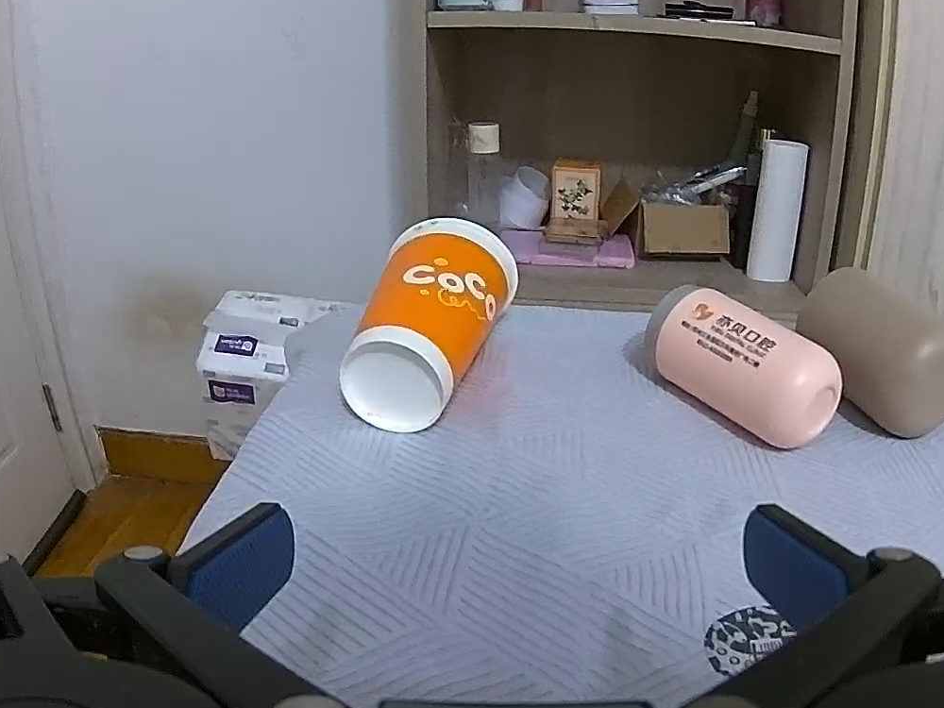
Estimate the pink cup at (749, 363)'s real width, not how big it looks in the image. Answer in metres. Just the number. 0.061
Tell me the distance from the viewpoint to the pink cup at (749, 363). Answer in metres. Just the number. 0.369
From the pale patterned cloth at (550, 519), how far is the taupe cup at (885, 349) in metres? Just the number. 0.221
